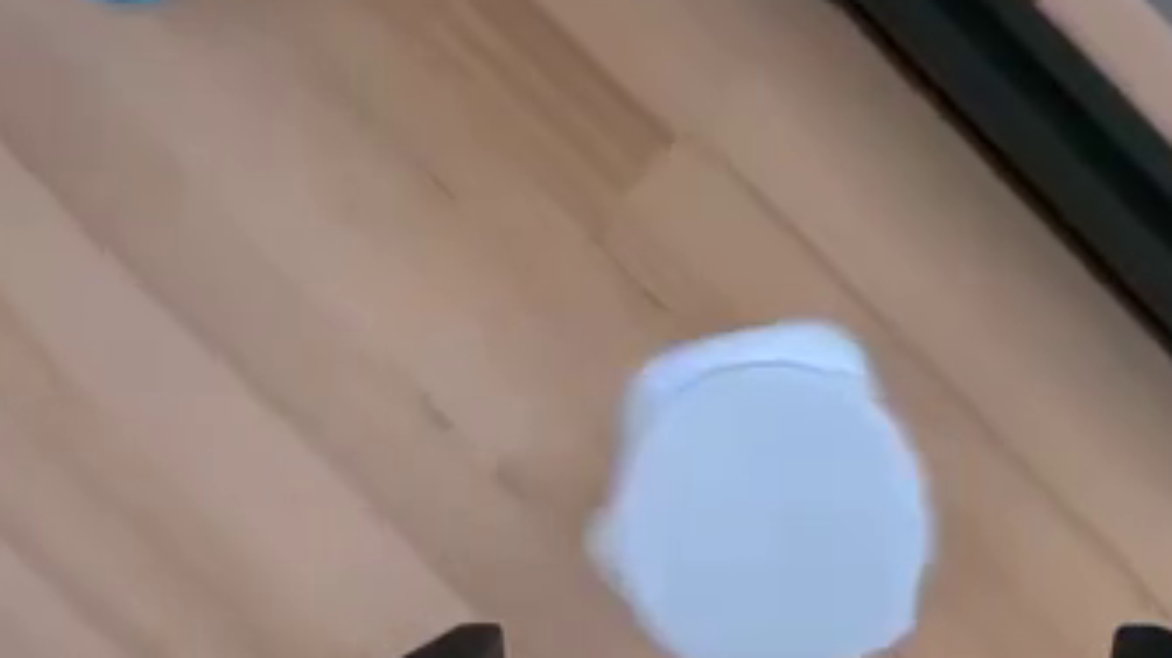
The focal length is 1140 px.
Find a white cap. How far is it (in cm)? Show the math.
Location: (764, 530)
Endpoints: (611, 575), (904, 442)
Apparent size = sqrt((904 - 611)^2 + (575 - 442)^2) = 322 px
Actual size ≈ 3.9 cm
Distance = focal length * actual size / apparent size = 1140 * 3.9 / 322 = 13.8 cm
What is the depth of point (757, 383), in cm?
13.6
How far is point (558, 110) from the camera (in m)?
0.22
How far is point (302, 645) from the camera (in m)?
0.23
